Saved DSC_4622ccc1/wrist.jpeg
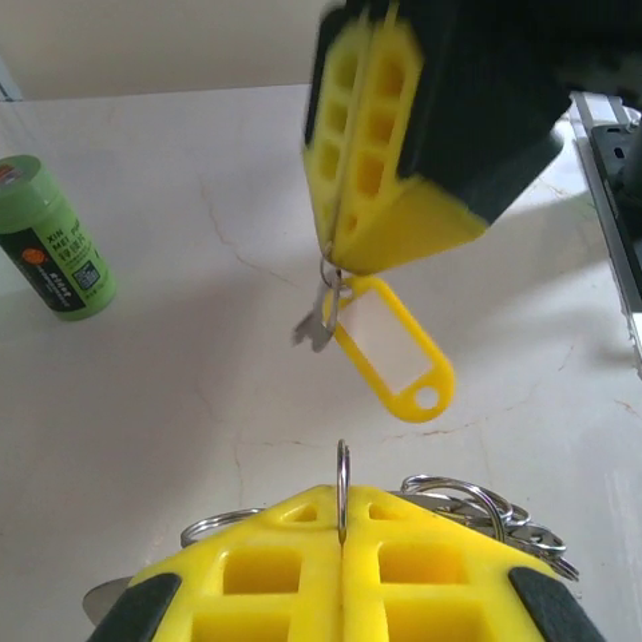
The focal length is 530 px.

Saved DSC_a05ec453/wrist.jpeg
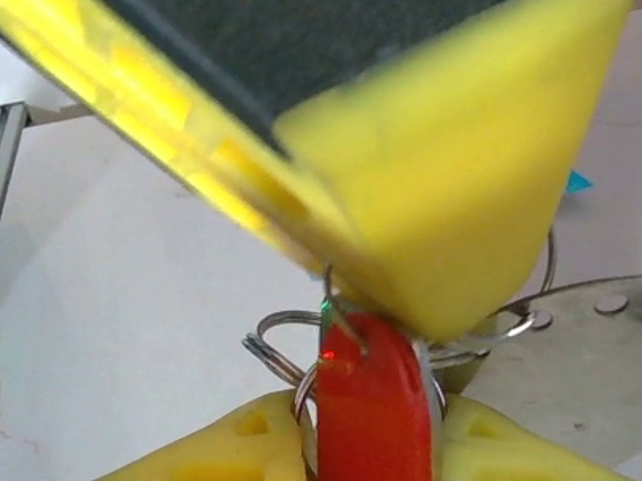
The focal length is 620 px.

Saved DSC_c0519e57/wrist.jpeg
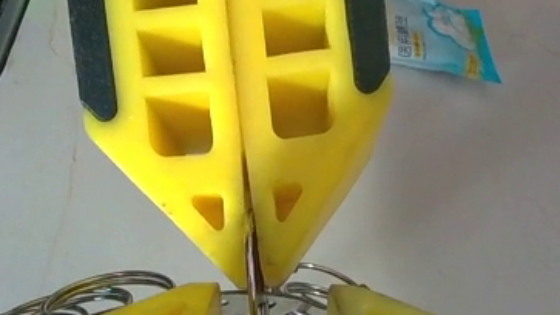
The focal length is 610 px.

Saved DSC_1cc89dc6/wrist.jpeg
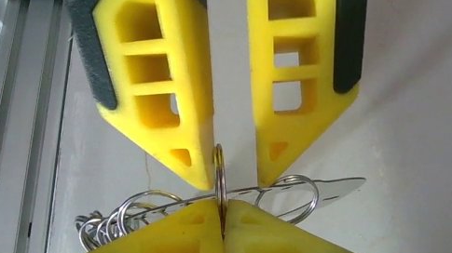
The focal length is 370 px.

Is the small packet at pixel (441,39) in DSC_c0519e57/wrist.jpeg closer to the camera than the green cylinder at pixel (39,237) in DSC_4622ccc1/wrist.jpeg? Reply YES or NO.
NO
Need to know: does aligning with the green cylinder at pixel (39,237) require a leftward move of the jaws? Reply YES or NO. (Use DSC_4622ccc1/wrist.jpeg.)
YES
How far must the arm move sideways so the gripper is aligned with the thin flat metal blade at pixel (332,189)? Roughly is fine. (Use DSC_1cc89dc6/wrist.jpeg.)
Right by 85 mm
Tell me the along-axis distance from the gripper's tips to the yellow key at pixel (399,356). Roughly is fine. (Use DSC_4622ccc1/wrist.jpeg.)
61 mm
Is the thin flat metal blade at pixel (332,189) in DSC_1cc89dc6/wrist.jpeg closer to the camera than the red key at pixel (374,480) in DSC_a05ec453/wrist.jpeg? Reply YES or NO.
NO
